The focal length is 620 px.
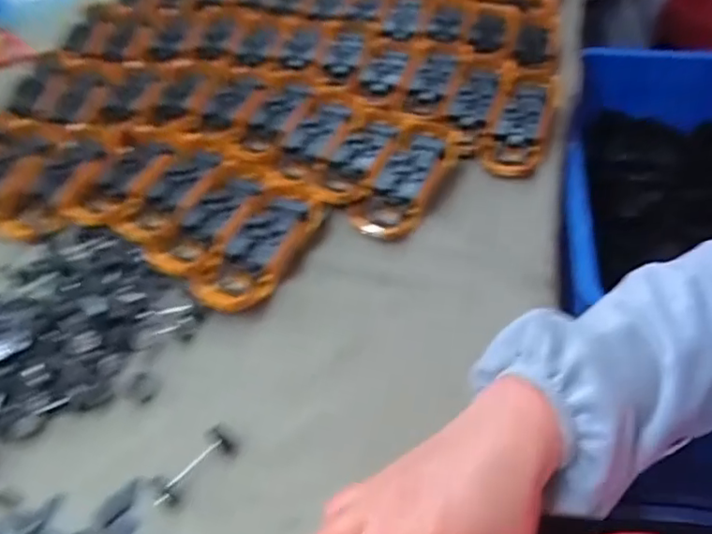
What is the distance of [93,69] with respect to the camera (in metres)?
0.699

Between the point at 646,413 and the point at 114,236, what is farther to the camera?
the point at 114,236

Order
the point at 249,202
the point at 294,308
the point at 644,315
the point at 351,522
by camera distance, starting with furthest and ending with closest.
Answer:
the point at 249,202, the point at 294,308, the point at 644,315, the point at 351,522

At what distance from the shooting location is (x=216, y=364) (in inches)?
17.61

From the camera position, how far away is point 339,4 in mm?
817

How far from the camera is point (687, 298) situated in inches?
13.45

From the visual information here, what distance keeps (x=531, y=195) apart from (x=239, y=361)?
0.295 metres

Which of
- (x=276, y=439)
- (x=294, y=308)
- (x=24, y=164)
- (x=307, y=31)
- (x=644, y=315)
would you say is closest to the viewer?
(x=644, y=315)

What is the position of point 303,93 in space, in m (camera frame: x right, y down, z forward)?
(-0.054, -0.179, 0.641)

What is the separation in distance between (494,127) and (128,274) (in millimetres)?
363

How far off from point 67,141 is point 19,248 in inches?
5.16

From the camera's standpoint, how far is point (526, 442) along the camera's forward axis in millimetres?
296

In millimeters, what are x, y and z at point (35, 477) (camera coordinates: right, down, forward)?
(-205, 135, 411)

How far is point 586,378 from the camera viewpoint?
31.1 cm

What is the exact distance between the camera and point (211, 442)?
401 millimetres

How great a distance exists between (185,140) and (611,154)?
51.1 cm

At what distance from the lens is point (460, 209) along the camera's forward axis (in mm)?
538

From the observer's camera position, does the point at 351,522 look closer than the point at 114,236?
Yes

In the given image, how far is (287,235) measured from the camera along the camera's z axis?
49.7 cm

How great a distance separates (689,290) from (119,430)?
374mm

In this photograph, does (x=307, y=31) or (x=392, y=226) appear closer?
(x=392, y=226)

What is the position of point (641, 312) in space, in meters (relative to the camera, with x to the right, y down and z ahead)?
(0.162, 0.026, 0.339)

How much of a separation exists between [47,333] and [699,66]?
2.521ft
